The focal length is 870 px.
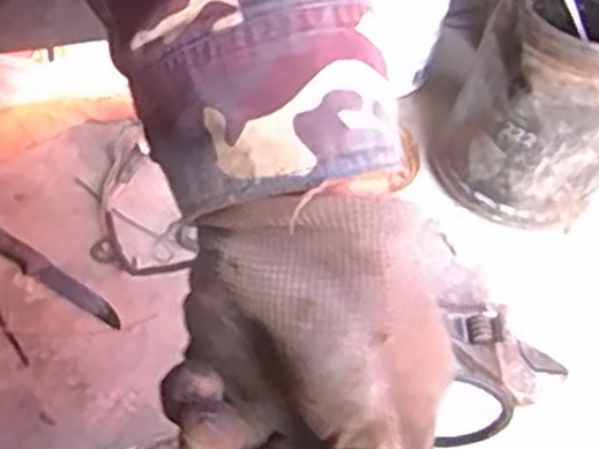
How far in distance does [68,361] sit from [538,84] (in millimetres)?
383

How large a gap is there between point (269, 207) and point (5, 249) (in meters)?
0.431

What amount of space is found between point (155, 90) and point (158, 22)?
2.5 centimetres

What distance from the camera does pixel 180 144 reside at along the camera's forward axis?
0.286 meters

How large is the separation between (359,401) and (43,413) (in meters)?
0.359

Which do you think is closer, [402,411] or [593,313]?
[402,411]

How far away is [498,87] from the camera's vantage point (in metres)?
0.667

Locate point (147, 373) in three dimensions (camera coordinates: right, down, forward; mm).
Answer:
(-105, 102, 598)

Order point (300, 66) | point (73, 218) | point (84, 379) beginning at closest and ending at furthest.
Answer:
point (300, 66) → point (84, 379) → point (73, 218)

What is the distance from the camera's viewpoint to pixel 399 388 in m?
0.265

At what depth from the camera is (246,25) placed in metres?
0.267

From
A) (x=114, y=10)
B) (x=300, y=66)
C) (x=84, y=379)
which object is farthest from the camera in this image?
(x=84, y=379)

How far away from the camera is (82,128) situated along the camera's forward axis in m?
0.738

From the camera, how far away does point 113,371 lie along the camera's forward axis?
0.595 metres

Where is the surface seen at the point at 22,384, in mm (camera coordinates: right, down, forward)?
(-185, 107, 573)

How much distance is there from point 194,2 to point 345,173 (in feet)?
0.241

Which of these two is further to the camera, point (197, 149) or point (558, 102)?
point (558, 102)

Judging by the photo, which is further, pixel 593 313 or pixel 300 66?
pixel 593 313

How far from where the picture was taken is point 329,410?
0.266 m

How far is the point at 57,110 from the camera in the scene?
2.323 ft

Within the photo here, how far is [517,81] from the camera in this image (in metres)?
0.647

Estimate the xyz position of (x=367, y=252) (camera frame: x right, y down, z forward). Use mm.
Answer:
(20, 8, 265)

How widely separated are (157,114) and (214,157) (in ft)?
0.129
